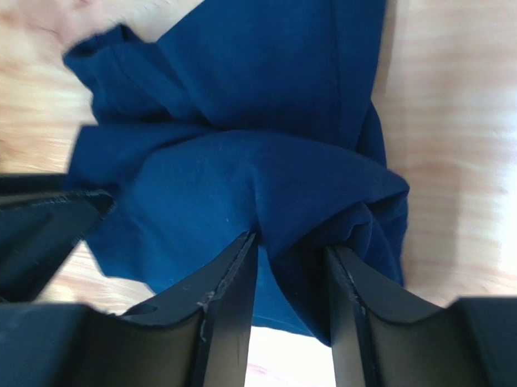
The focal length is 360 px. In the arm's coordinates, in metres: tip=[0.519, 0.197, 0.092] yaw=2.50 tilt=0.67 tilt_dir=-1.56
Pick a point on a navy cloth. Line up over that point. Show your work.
Navy cloth: at (233, 148)
Where the gripper would land: (287, 239)
Gap right in the image ≈ -0.031 m
Gap up in the image ≈ 0.033 m
Image right, in the arm's axes = (cos(yaw), sin(yaw)) = (cos(2.50), sin(2.50)) = (-0.801, 0.598)
Image up, in the arm's axes = (-sin(yaw), cos(yaw)) = (-0.598, -0.801)
Move = gap right · image right + gap up · image up = -0.031 · (-0.801, 0.598) + 0.033 · (-0.598, -0.801) = (0.005, -0.045) m
Target = tip + move = (0.519, 0.197) + (0.005, -0.045) = (0.524, 0.152) m
Length of the move = √(0.005² + (-0.045)²) = 0.045 m
Lined up before moving (within 0.02 m)? 0.045 ≥ 0.02, so no
